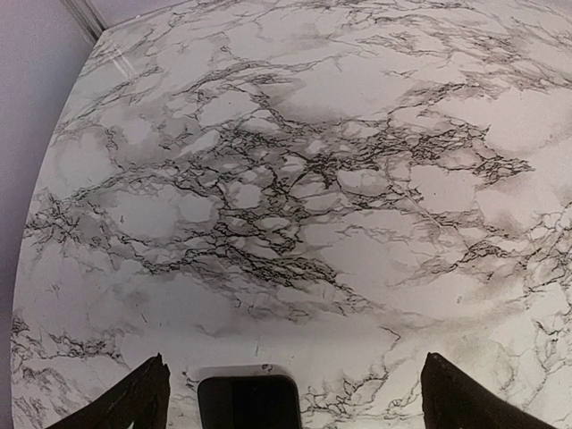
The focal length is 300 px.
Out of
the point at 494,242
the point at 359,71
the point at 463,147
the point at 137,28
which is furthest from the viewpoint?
the point at 137,28

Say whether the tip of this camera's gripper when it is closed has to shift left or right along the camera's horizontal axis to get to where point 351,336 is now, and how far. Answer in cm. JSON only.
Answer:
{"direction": "right", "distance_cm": 4.0}

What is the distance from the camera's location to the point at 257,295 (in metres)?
0.210

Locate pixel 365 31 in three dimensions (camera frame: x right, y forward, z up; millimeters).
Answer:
(83, 284, 210)

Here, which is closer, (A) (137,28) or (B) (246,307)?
(B) (246,307)

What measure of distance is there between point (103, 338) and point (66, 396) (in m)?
0.085

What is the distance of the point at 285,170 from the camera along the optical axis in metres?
0.239

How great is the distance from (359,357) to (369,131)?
176mm

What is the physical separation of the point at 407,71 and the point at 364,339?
0.247 m

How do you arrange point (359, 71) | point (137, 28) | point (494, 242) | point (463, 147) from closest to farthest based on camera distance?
point (494, 242) → point (463, 147) → point (359, 71) → point (137, 28)

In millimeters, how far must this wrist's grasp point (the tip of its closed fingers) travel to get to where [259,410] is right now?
113

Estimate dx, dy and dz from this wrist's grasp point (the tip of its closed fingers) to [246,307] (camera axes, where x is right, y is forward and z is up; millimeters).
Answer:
(-33, 116, -8)

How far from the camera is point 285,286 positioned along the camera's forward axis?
0.689 feet

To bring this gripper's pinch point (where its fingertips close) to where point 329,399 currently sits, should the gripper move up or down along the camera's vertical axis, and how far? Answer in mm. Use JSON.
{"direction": "down", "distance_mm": 68}

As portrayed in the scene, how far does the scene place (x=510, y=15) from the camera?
280 millimetres

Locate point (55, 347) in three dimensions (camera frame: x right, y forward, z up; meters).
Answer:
(-0.232, 0.216, -0.124)

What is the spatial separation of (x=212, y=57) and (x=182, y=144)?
4.71 inches

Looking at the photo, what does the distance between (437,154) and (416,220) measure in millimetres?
63

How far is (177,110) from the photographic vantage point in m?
0.279

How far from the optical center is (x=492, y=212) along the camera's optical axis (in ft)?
0.671

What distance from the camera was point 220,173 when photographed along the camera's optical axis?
0.809ft

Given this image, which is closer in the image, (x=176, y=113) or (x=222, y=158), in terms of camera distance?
(x=222, y=158)

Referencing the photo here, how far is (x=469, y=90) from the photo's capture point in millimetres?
244

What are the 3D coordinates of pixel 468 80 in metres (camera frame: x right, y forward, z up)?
(0.180, 0.248, 0.142)

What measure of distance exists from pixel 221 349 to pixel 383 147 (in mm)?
202

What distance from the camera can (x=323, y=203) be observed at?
226 mm

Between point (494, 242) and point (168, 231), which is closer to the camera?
point (494, 242)
